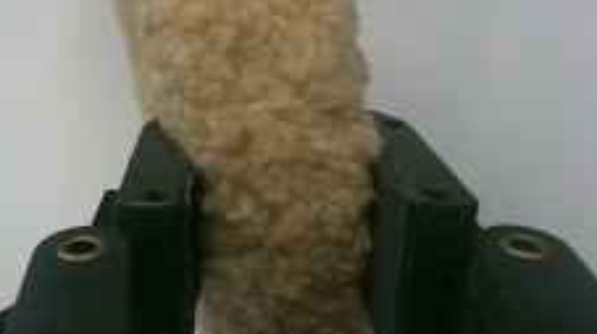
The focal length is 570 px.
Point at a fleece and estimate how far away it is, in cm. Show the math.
Location: (259, 119)
Edges: (180, 141), (362, 99)
Span in pixels = √((362 - 180)² + (141 - 99)²) = 187 px
Real span ≈ 3.1 cm
Distance from the camera = focal length × real span / span in pixels = 570 × 3.1 / 187 = 9.4 cm
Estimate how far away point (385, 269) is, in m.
0.090
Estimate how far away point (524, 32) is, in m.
0.204
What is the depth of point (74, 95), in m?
0.286
